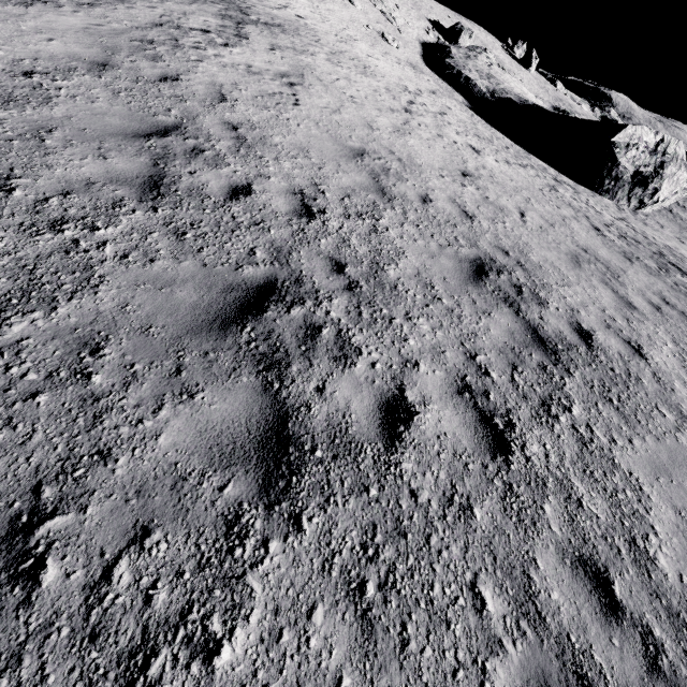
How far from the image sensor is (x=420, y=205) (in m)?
7.12

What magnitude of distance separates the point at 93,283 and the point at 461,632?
4.18m

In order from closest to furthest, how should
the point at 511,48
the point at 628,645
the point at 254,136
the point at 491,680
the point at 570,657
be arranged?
the point at 491,680 < the point at 570,657 < the point at 628,645 < the point at 254,136 < the point at 511,48

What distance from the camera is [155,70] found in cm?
702

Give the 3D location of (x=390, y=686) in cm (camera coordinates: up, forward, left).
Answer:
(-192, 193, -26)

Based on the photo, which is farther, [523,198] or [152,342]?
[523,198]

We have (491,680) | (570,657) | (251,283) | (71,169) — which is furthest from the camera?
(71,169)

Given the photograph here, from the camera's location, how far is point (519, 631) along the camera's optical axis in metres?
2.29

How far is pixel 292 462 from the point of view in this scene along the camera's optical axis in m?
2.64

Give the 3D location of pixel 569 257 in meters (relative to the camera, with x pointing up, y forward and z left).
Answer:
(2.10, 8.34, -5.48)

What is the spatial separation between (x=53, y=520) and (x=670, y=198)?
43.2 metres

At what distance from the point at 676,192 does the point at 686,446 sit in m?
37.9

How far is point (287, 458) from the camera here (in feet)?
8.70

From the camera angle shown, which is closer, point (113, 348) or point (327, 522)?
point (327, 522)

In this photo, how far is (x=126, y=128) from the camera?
543 centimetres

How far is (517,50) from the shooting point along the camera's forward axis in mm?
71125

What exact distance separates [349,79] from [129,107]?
9.30 meters

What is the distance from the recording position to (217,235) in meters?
4.40

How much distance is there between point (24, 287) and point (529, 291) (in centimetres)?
682

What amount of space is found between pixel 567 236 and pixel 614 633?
32.7 feet

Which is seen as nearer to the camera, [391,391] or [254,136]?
[391,391]

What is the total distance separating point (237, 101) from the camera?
7402 millimetres

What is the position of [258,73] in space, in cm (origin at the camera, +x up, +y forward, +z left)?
(702, 893, 222)
